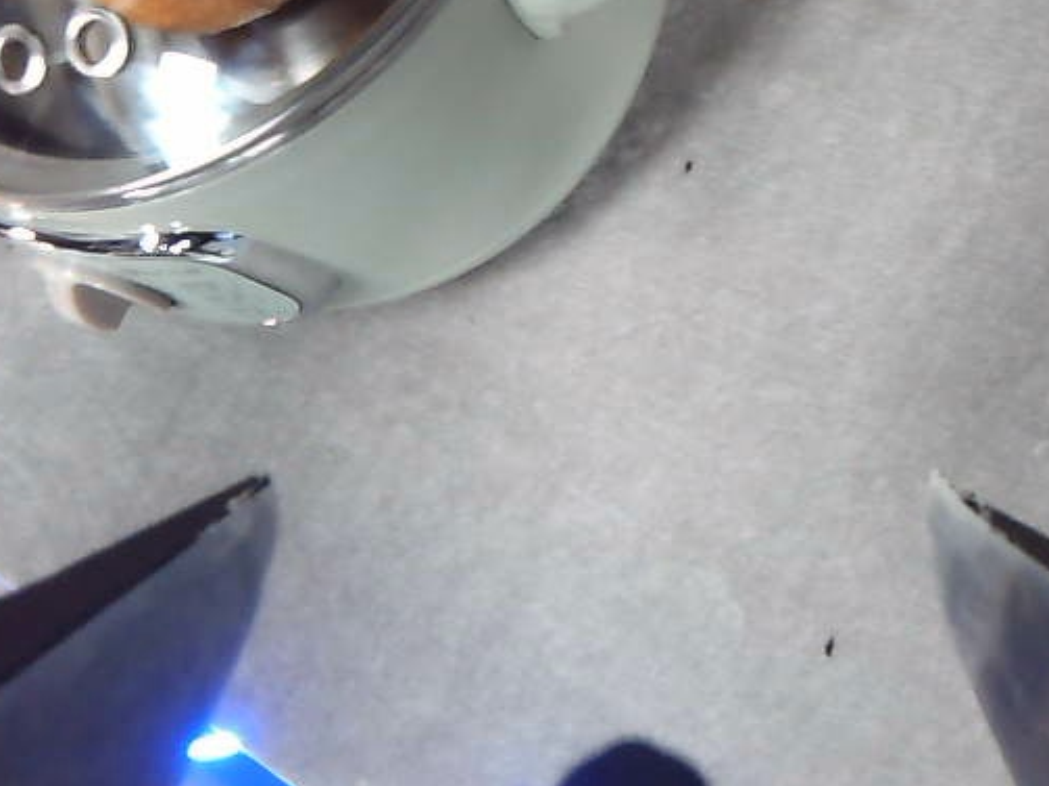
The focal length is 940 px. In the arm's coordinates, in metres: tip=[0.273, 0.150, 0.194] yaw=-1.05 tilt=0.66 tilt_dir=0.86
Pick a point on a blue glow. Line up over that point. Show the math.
Blue glow: pixel (211, 745)
Going straight down, the gripper lands at: (756, 534)
Error right in the image ~ -0.002 m
Error up in the image ~ -0.018 m
Image right, in the arm's axes = (cos(yaw), sin(yaw)) = (cos(-1.05), sin(-1.05)) = (0.498, -0.867)
Image up, in the arm's axes = (-sin(yaw), cos(yaw)) = (0.867, 0.498)
Move = error right * image right + error up * image up = -0.002 * (0.498, -0.867) + (-0.018) * (0.867, 0.498) = (-0.017, -0.007) m
Goal = tip + move = (0.273, 0.150) + (-0.017, -0.007) = (0.256, 0.143) m
Distance to move = sqrt((-0.017)**2 + (-0.007)**2) = 0.018 m
Lined up before moving (within 0.02 m)? 0.018 < 0.02, so yes
